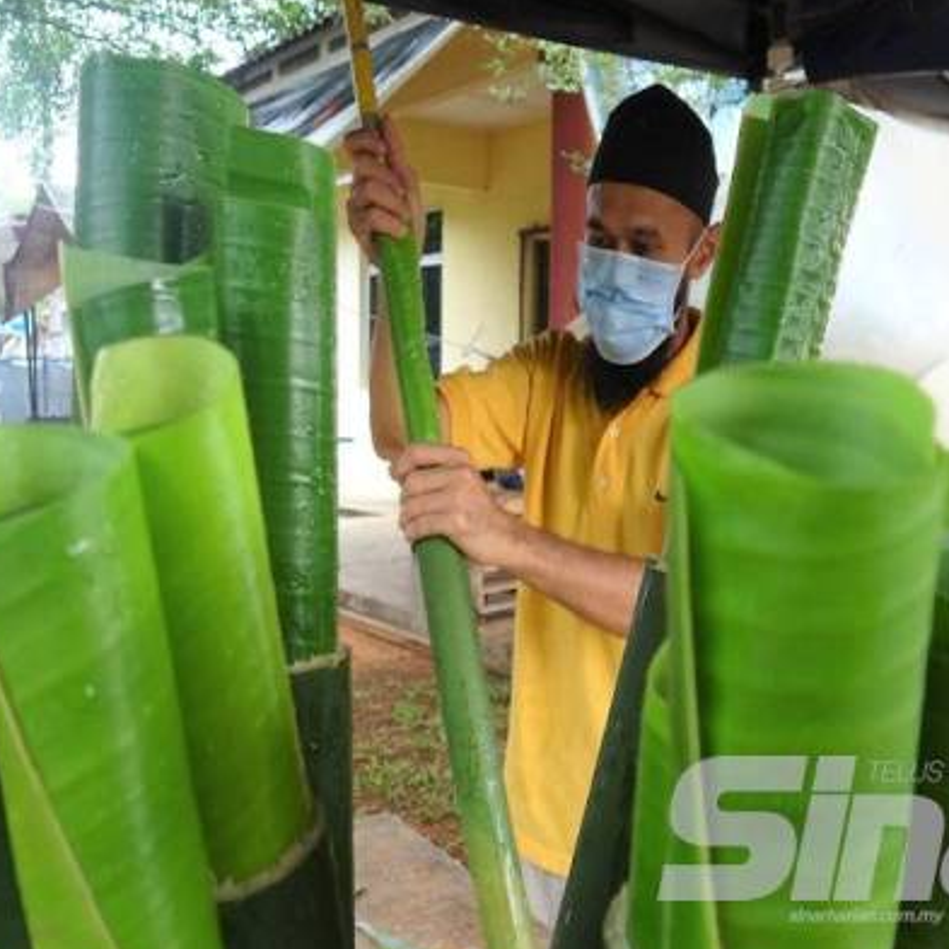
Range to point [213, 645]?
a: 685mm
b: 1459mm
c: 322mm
a
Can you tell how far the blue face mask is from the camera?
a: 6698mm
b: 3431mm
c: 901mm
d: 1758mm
d
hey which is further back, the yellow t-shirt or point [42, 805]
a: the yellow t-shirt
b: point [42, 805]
a
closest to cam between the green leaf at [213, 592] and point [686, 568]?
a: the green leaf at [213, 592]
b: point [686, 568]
b
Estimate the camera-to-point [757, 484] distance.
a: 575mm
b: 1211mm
a
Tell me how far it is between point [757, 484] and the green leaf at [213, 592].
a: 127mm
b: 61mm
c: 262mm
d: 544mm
c
